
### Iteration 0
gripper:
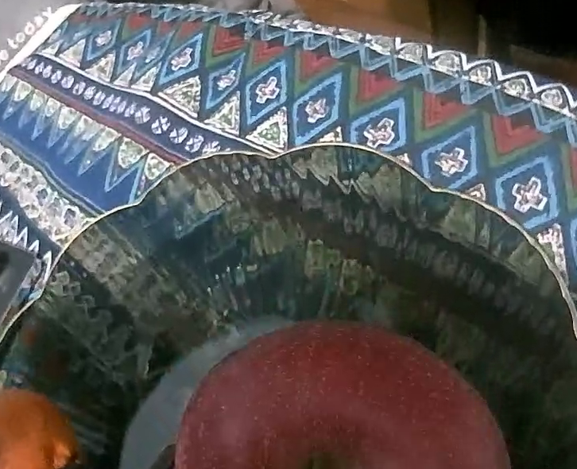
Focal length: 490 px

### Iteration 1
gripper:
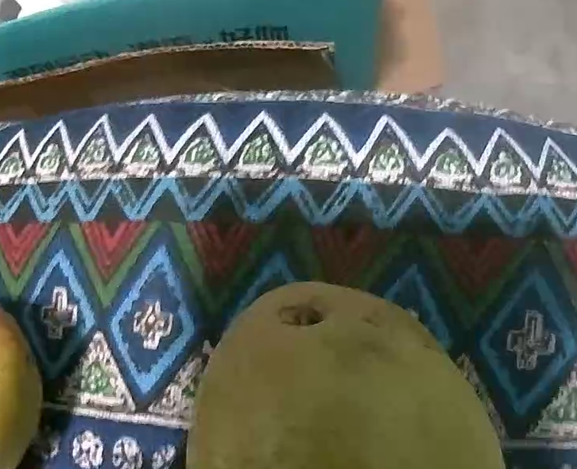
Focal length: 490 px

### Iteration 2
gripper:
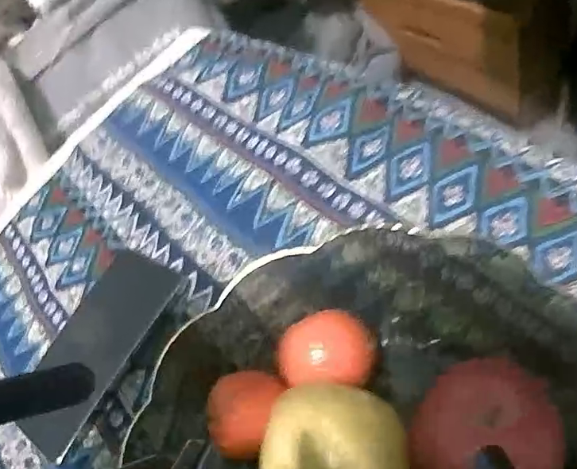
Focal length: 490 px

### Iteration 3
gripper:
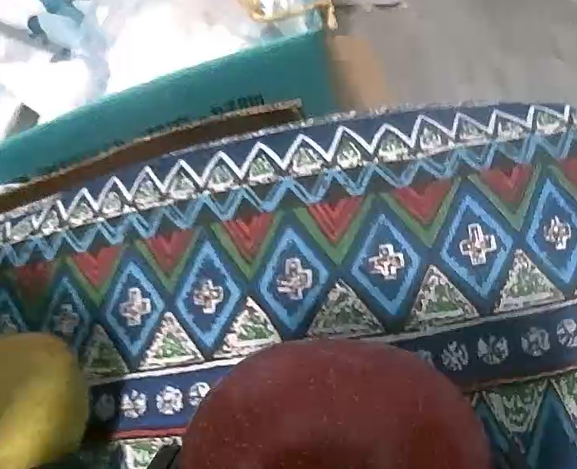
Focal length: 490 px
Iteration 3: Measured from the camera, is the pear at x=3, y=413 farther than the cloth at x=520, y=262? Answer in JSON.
{"result": false}
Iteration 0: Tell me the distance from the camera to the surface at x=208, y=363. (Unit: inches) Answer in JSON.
{"result_in": 7.9}
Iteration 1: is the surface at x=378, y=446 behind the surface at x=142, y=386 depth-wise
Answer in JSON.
{"result": false}
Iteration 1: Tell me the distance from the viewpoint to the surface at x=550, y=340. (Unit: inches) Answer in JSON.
{"result_in": 4.8}
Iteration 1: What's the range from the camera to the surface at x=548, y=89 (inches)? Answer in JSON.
{"result_in": 25.7}
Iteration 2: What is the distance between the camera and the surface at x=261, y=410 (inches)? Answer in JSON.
{"result_in": 8.7}
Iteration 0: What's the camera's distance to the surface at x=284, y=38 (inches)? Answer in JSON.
{"result_in": 10.4}
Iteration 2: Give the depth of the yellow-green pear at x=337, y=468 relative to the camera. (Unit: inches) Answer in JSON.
{"result_in": 6.5}
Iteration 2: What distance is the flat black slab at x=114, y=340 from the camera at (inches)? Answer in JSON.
{"result_in": 12.4}
